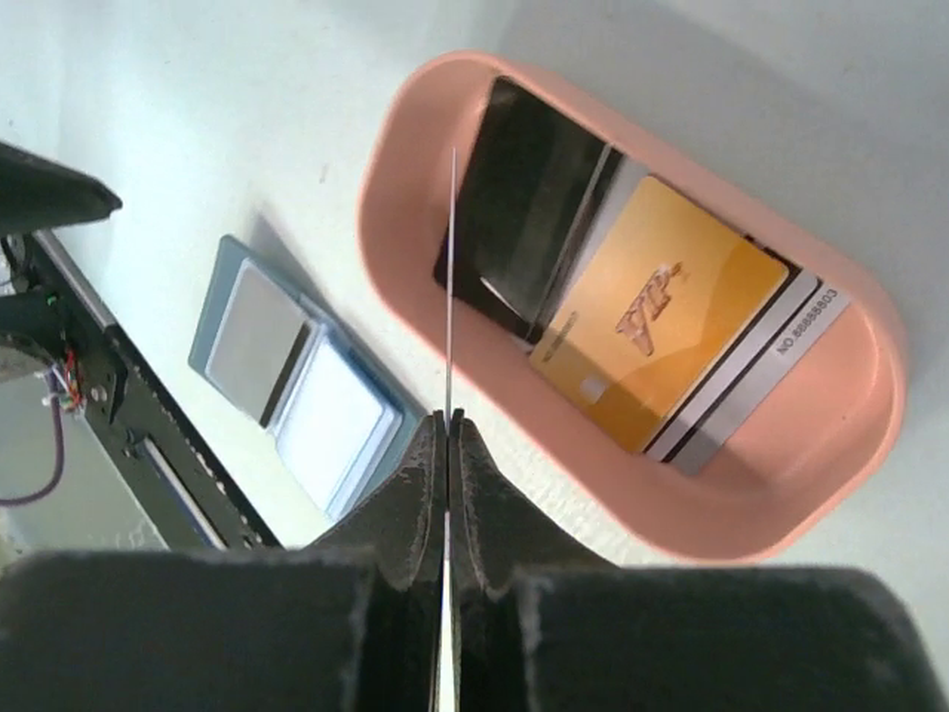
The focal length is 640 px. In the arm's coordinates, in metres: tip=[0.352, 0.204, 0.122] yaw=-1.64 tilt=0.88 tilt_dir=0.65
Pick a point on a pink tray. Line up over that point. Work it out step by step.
Pink tray: at (725, 515)
Going straight down, the gripper lands at: (631, 342)
Offset right in the image ≈ 0.041 m
Offset up in the image ≈ -0.049 m
Image right, in the arm's axes = (cos(yaw), sin(yaw)) = (cos(-1.64), sin(-1.64)) = (-0.069, -0.998)
Image up, in the arm's axes = (-sin(yaw), cos(yaw)) = (0.998, -0.069)
Move = offset right × image right + offset up × image up = 0.041 × (-0.069, -0.998) + (-0.049) × (0.998, -0.069) = (-0.052, -0.038) m
New position = tip + move = (0.352, 0.204) + (-0.052, -0.038) = (0.300, 0.166) m
Length of the move = √((-0.052)² + (-0.038)²) = 0.064 m
Lined up to begin with (within 0.02 m)? 0.064 ≥ 0.02, so no
